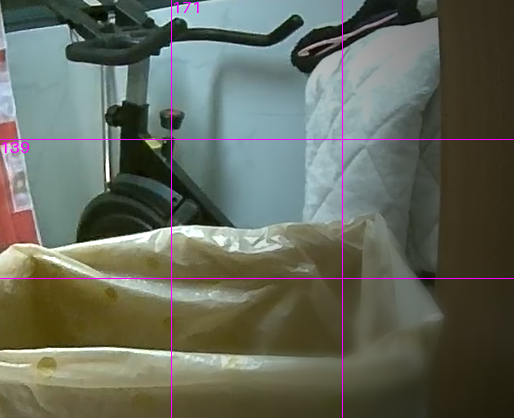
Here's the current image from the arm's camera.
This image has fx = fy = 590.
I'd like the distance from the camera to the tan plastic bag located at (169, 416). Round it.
Approx. 28 centimetres
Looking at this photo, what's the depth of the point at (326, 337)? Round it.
Approx. 45 centimetres
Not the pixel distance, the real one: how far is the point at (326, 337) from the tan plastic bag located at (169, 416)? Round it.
Approx. 20 centimetres
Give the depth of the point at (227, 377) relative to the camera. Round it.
Approx. 27 centimetres
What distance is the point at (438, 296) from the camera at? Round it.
Approx. 67 centimetres
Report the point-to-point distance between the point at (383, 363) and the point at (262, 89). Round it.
Approx. 122 centimetres
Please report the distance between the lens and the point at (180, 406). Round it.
Approx. 27 centimetres
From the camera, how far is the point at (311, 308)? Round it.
Approx. 45 centimetres
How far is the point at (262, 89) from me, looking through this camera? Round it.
Approx. 143 centimetres
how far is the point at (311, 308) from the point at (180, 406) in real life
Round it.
Approx. 20 centimetres
